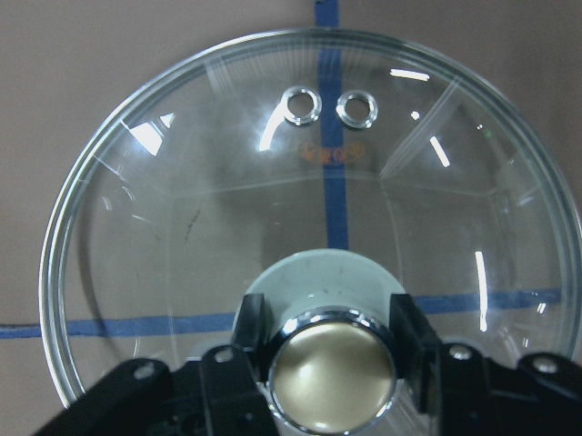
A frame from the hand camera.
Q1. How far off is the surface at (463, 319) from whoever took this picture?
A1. 218 millimeters.

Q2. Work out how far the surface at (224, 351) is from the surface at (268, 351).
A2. 25 millimeters.

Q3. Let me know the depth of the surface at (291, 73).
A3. 183 millimeters.

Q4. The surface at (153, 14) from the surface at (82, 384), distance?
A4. 187 millimeters.

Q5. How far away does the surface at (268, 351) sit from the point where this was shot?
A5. 134 millimeters.

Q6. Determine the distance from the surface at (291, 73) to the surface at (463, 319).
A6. 148 millimeters.

